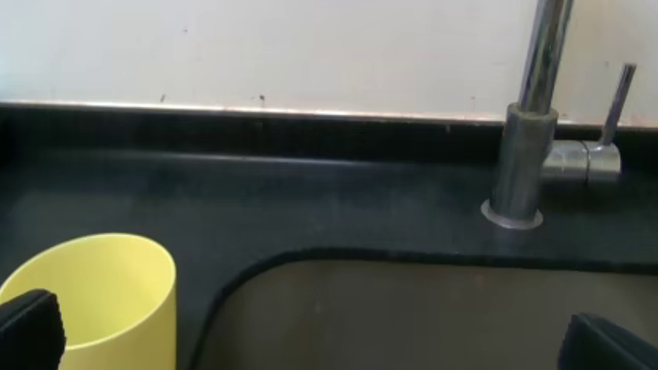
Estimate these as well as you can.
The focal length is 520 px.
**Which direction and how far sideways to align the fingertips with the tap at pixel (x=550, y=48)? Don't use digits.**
Right by seventeen centimetres

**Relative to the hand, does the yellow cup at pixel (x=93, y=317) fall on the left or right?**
Left

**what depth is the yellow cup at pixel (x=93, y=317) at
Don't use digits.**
Twenty-seven centimetres

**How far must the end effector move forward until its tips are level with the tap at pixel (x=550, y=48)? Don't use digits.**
Thirty-one centimetres

